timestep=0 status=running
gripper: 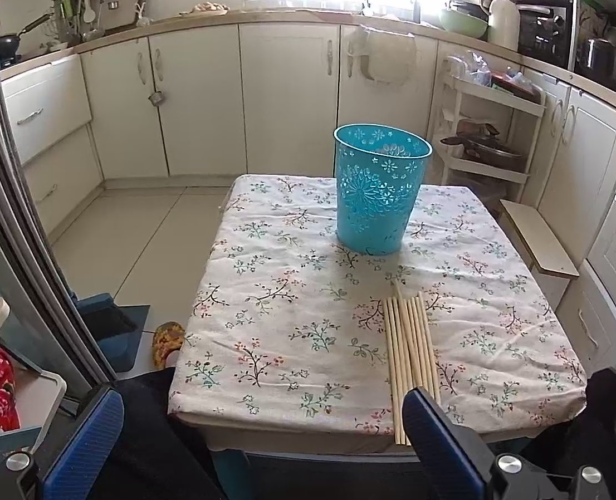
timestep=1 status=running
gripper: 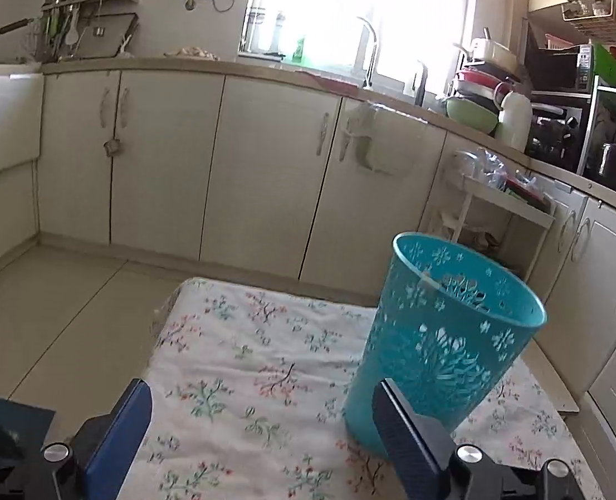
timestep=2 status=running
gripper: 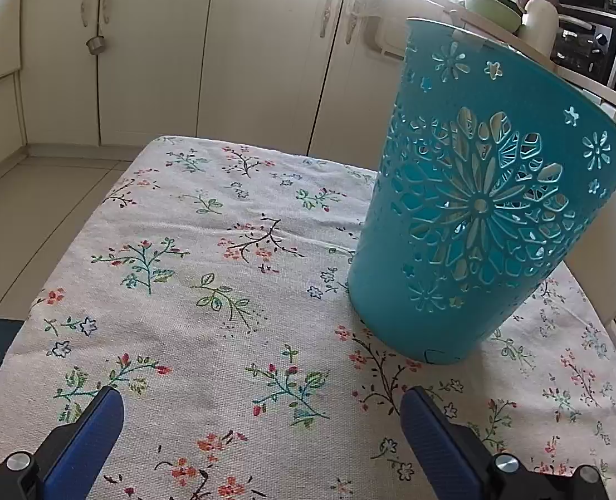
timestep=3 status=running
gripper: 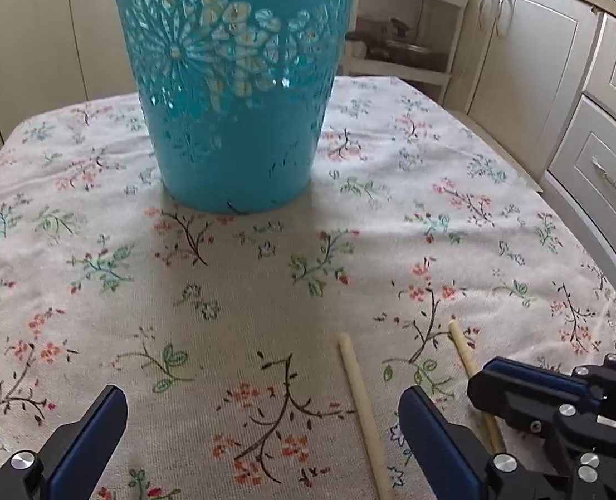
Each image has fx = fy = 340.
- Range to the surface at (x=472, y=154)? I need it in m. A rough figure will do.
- Around 0.30 m.
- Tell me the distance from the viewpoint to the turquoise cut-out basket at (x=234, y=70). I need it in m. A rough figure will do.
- 0.13 m from the camera.
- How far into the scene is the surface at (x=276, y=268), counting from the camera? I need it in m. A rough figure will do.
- About 0.17 m.
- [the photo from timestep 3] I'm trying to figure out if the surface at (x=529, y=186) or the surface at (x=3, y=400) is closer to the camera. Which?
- The surface at (x=3, y=400) sits closer.
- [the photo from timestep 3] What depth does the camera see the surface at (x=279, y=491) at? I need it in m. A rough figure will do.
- Roughly 0.10 m from the viewpoint.
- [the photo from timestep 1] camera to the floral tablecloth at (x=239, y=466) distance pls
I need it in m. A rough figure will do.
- I'd say 0.20 m.
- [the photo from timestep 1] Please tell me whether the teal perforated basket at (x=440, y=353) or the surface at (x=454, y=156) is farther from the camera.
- I think the surface at (x=454, y=156).
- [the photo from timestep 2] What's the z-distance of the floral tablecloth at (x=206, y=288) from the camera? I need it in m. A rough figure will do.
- That's 0.18 m.
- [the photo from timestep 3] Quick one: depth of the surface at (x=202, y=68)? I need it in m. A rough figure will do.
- I'd say 0.13 m.
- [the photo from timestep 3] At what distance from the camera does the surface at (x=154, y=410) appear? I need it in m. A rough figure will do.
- The depth is 0.11 m.
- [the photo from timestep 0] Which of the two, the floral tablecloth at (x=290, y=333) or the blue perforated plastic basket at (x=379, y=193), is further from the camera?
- The blue perforated plastic basket is further away.
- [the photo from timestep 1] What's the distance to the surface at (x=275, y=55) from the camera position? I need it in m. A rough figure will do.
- That's 1.44 m.
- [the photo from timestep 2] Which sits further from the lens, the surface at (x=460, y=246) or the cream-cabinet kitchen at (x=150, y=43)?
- The cream-cabinet kitchen at (x=150, y=43).
